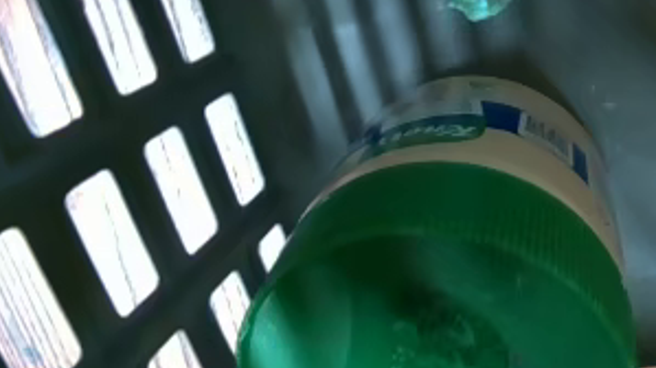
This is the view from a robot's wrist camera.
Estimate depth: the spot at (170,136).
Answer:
~15.3 centimetres.
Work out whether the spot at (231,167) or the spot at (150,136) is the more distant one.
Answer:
The spot at (231,167).
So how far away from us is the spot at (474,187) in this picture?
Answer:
~11.4 centimetres.
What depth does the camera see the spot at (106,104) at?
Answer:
~13.8 centimetres.
